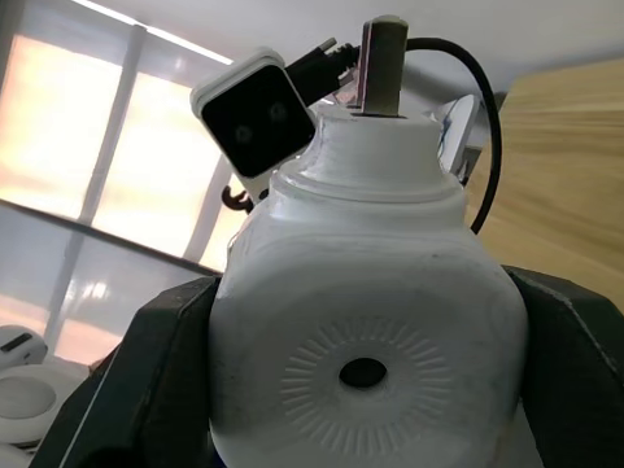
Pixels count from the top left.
[request] Which is farther from the spot the photo was taken from, the surface at column 335, row 53 or the surface at column 74, row 405?
[reply] The surface at column 335, row 53
[request] Which is farther from the spot the photo was taken from, the surface at column 309, row 240 or the surface at column 579, row 153?
[reply] The surface at column 579, row 153
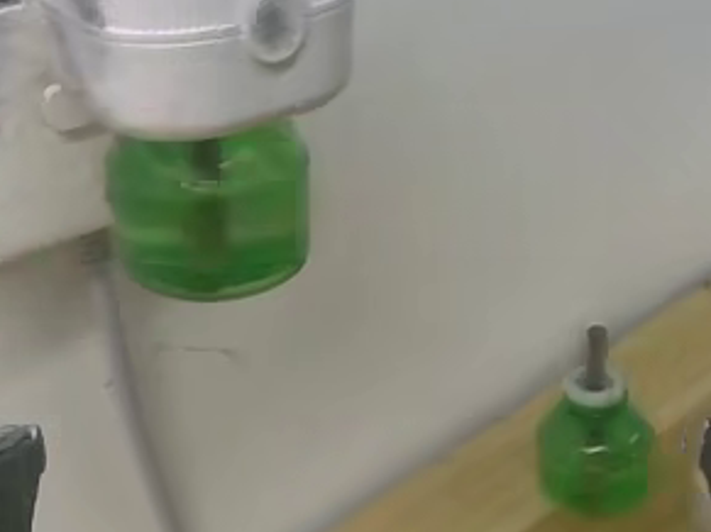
[request] Which is farther from the spot the photo was taken from, the surface at column 179, row 67 or the surface at column 23, row 401?
[reply] The surface at column 23, row 401
[request] Which is farther from the spot the photo was taken from, the surface at column 360, row 484 or the surface at column 299, row 196?
[reply] The surface at column 360, row 484
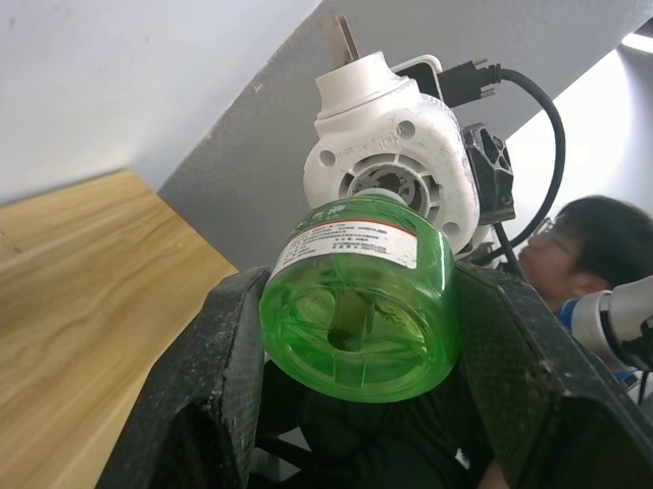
[request] Which is farther from the spot the photo was taken from, the surface at column 492, row 165 or the surface at column 404, row 120?
[reply] The surface at column 492, row 165
[request] Which is farther from the spot the photo was taken from, the surface at column 373, row 99 or the surface at column 518, row 334?
[reply] The surface at column 373, row 99
